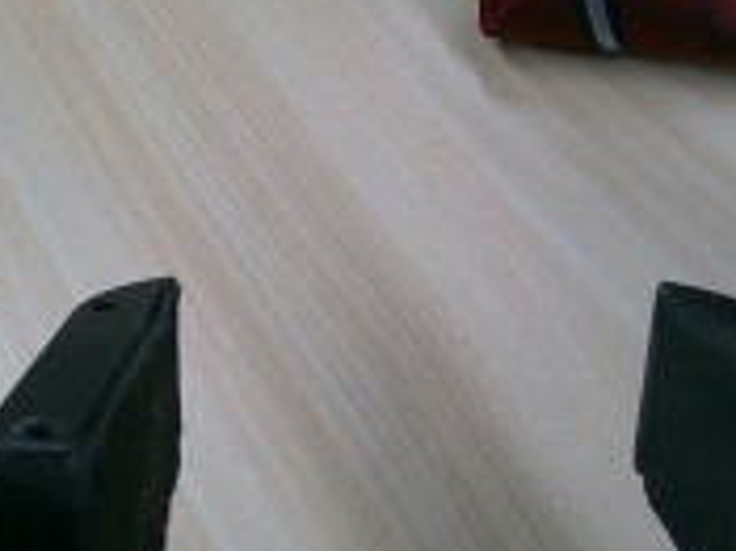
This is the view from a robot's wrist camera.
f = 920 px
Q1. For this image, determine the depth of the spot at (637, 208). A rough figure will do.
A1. 0.17m

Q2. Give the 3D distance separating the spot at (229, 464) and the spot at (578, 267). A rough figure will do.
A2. 0.07m

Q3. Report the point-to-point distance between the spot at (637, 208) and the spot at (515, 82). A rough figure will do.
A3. 0.04m

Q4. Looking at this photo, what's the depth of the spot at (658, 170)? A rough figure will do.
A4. 0.18m

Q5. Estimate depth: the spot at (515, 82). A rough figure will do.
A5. 0.19m

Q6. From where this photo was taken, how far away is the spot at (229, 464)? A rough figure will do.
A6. 0.16m

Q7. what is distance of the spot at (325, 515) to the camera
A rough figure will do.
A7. 0.16m

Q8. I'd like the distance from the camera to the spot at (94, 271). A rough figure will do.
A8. 0.18m

